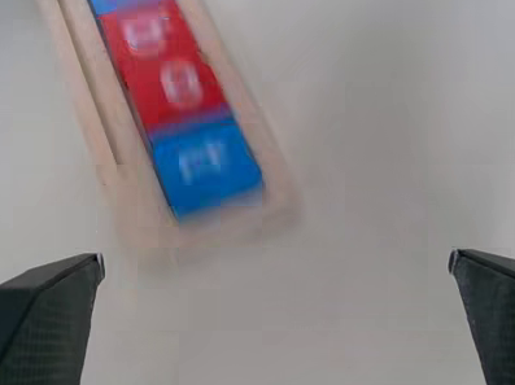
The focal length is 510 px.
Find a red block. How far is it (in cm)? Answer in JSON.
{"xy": [174, 87], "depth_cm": 19.7}
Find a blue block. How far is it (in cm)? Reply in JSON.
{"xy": [205, 165], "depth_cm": 18.3}
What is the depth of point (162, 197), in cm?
18.0
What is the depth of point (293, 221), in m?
0.174
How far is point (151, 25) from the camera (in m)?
0.210
